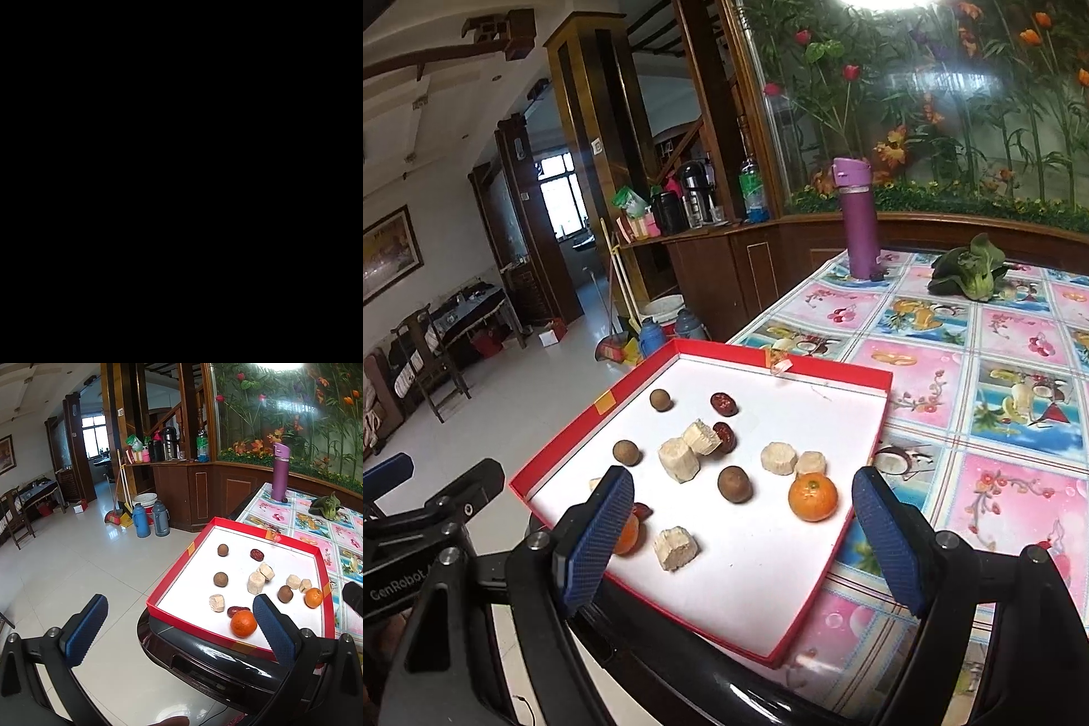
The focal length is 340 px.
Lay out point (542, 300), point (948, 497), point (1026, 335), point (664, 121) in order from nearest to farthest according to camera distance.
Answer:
point (948, 497)
point (1026, 335)
point (542, 300)
point (664, 121)

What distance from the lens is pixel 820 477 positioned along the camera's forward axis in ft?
0.659

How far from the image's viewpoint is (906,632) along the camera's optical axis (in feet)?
0.396

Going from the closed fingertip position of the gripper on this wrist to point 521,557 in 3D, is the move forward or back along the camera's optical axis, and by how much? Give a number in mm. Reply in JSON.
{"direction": "back", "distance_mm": 62}

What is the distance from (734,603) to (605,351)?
228.8cm

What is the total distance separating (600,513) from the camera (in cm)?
8.8

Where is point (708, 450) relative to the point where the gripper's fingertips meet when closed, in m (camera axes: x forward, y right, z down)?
(0.119, -0.021, 0.022)

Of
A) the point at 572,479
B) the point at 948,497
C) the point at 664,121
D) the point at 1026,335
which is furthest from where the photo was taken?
the point at 664,121

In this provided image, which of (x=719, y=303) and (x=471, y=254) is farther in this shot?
(x=471, y=254)

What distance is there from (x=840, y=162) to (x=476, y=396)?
3.151 metres

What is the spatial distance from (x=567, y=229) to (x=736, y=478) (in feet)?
18.076

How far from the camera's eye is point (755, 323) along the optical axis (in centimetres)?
46.3

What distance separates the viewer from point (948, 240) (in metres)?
1.024

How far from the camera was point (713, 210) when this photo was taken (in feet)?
5.359

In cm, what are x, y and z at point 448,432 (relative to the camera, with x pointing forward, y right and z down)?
(202.6, -220.5, 51.3)

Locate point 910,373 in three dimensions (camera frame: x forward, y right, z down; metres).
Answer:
(0.315, 0.187, 0.009)

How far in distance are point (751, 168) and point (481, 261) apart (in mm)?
4173

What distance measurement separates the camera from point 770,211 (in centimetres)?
144.0

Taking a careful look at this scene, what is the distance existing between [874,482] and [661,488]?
189 mm

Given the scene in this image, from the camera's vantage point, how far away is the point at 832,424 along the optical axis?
10.90 inches

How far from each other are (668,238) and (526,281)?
8.590 ft

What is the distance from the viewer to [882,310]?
1.443 feet

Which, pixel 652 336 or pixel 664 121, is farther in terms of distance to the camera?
pixel 664 121

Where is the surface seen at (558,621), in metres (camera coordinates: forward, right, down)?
(0.049, -0.035, 0.052)

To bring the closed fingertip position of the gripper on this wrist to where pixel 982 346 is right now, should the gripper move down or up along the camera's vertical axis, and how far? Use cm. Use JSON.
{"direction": "up", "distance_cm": 6.4}

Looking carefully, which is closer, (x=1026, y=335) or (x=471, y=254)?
(x=1026, y=335)

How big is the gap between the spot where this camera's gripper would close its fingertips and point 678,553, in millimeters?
98
